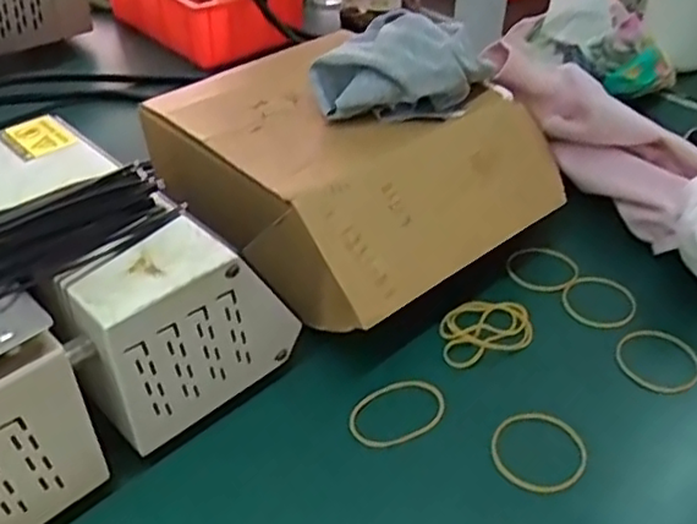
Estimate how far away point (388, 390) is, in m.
0.359
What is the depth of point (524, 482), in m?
0.344
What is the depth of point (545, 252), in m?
0.447
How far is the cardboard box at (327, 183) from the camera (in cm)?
45.7
